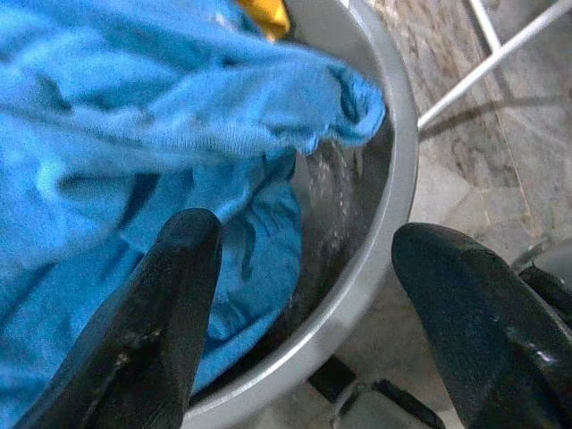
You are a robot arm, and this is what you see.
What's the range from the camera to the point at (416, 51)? approximately 32.1 in
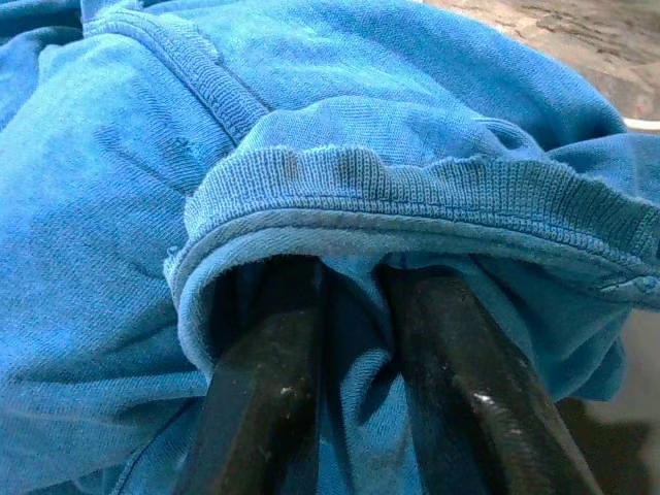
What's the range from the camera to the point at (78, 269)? approximately 3.1 in
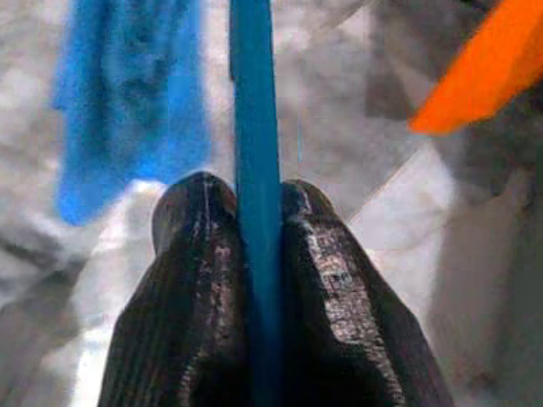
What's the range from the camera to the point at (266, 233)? approximately 3.0 in
